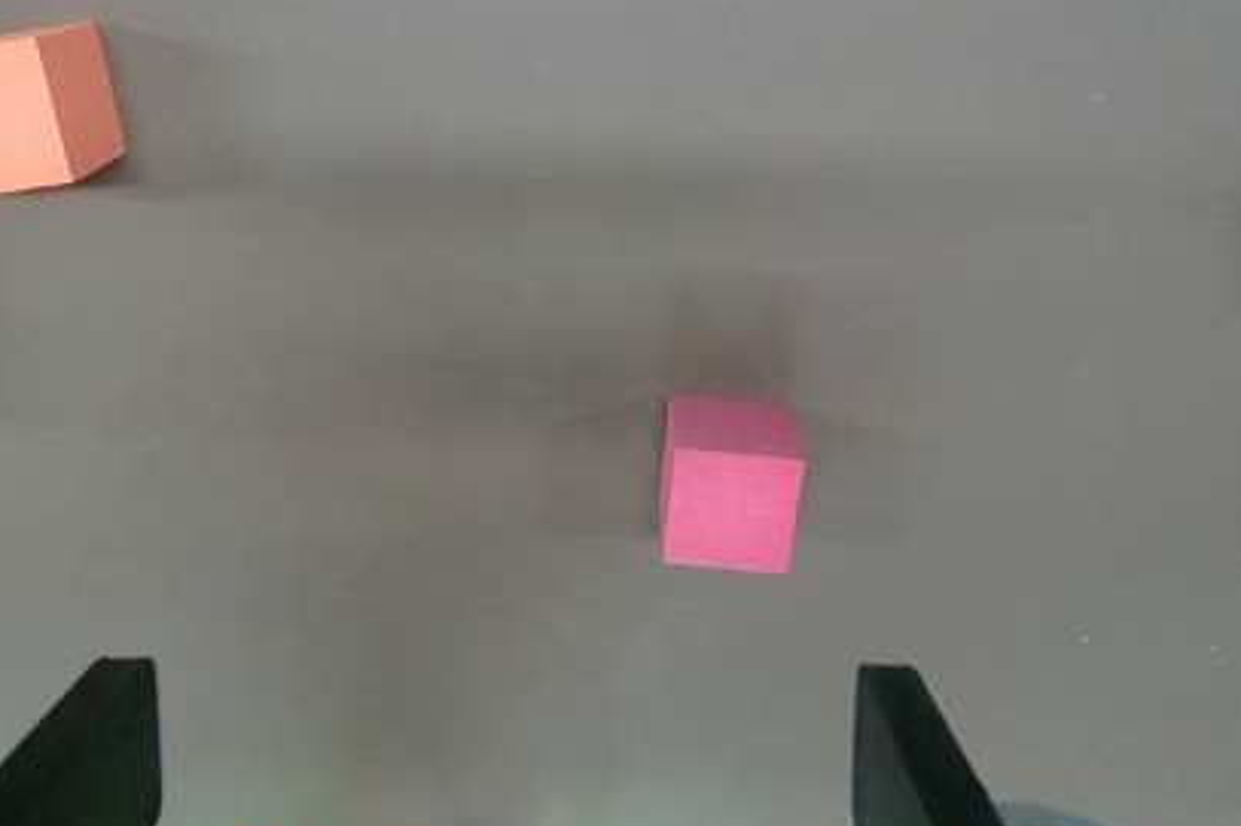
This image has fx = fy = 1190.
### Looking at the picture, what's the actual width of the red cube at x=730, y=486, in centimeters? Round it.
6

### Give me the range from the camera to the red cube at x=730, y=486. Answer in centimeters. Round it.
53

